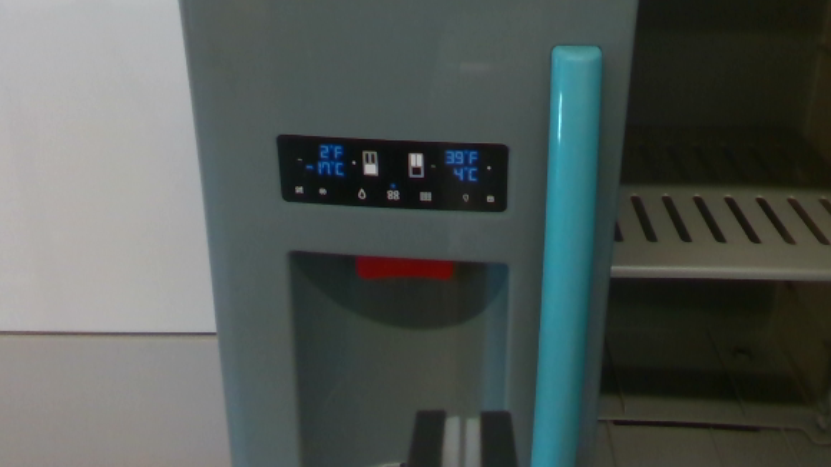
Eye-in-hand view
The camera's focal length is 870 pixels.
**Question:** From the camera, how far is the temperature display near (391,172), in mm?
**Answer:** 333

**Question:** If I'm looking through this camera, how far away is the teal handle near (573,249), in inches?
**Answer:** 12.7

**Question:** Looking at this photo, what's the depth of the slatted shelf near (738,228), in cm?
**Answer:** 45.0

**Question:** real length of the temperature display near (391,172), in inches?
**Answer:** 3.4

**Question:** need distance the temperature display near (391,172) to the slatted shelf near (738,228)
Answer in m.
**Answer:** 0.208

